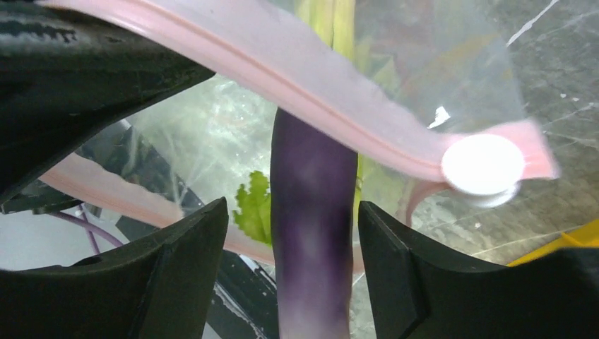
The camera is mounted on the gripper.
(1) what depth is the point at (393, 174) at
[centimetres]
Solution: Depth: 33.1 cm.
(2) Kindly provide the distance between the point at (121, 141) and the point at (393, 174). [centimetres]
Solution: Estimated: 34.8 cm.
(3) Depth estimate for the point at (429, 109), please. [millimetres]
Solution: The camera is 314 mm from the point at (429, 109).
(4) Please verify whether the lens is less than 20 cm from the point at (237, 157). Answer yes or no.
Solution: No
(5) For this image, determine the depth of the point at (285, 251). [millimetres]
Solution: The camera is 145 mm from the point at (285, 251).
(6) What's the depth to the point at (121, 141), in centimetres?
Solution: It's 40.2 cm away.
